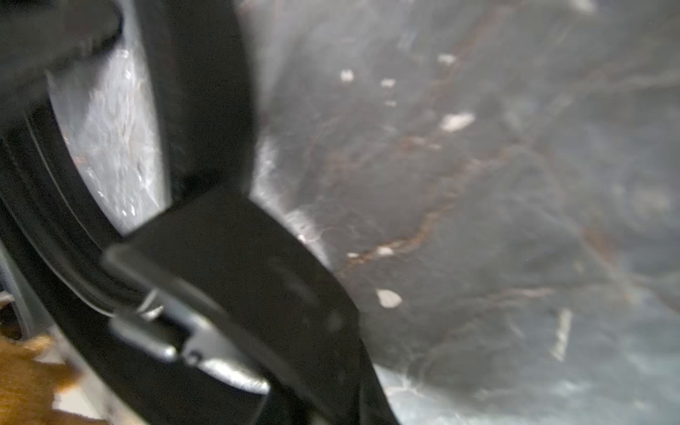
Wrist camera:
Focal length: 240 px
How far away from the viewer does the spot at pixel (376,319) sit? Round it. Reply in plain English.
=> 9 cm from the camera.
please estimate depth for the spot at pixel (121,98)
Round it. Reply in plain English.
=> 12 cm.
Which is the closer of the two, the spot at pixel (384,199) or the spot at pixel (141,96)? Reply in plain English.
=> The nearer one is the spot at pixel (384,199).
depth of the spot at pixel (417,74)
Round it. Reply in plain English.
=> It's roughly 6 cm from the lens.
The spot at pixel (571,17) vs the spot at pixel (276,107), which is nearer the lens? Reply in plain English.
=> The spot at pixel (571,17) sits closer.
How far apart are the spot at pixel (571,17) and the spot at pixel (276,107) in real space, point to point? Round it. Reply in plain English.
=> Somewhere around 7 cm.
